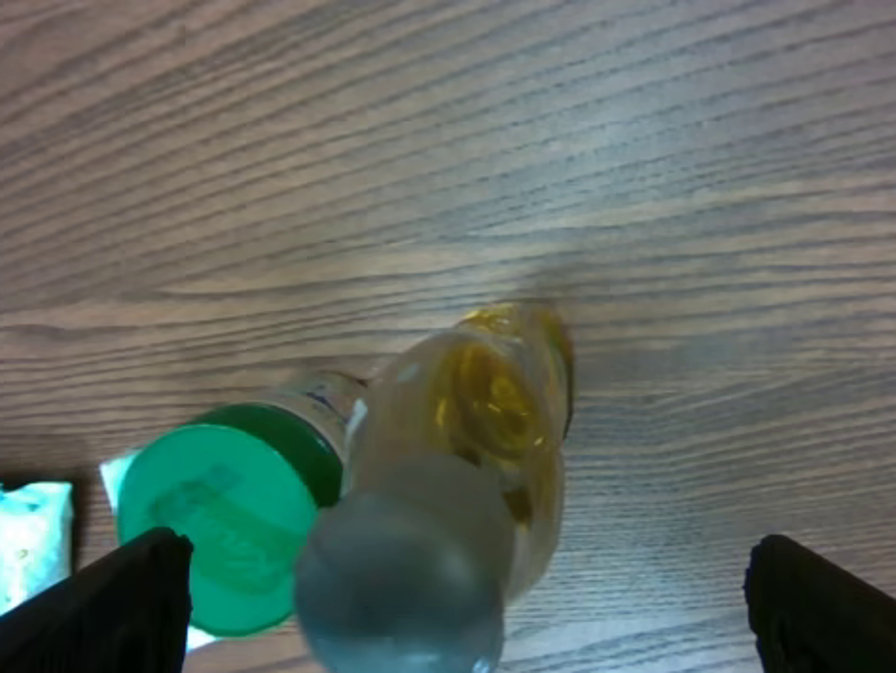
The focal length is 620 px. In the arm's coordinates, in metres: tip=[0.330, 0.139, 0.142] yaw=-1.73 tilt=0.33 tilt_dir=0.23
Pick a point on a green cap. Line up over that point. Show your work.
Green cap: pixel (216, 484)
Spot straight below the gripper: (482, 564)
Offset right in the image ≈ -0.086 m
Offset up in the image ≈ -0.018 m (as if seen from straight overhead; perspective puts the point's pixel above the landing spot)
Image right, in the arm's axes = (cos(yaw), sin(yaw)) = (cos(-1.73), sin(-1.73)) = (-0.159, -0.987)
Image up, in the arm's axes = (-sin(yaw), cos(yaw)) = (0.987, -0.159)
Move = offset right × image right + offset up × image up = -0.086 × (-0.159, -0.987) + (-0.018) × (0.987, -0.159) = (-0.004, 0.088) m
Target = tip + move = (0.330, 0.139) + (-0.004, 0.088) = (0.326, 0.227) m
Distance to move = √((-0.004)² + 0.088²) = 0.088 m
Lined up before the move (within 0.02 m)? 0.088 ≥ 0.02, so no
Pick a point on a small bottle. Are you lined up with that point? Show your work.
Small bottle: pixel (432, 546)
Spot straight below the gripper: (482, 564)
Offset right in the image ≈ -0.004 m
Offset up in the image ≈ 0.008 m
Image right, in the arm's axes = (cos(yaw), sin(yaw)) = (cos(-1.73), sin(-1.73)) = (-0.159, -0.987)
Image up, in the arm's axes = (-sin(yaw), cos(yaw)) = (0.987, -0.159)
Move = offset right × image right + offset up × image up = -0.004 × (-0.159, -0.987) + 0.008 × (0.987, -0.159) = (0.009, 0.003) m
Target = tip + move = (0.330, 0.139) + (0.009, 0.003) = (0.339, 0.142) m
Distance to move = √(0.009² + 0.003²) = 0.009 m
Lined up (within 0.02 m)? 0.009 < 0.02, so yes
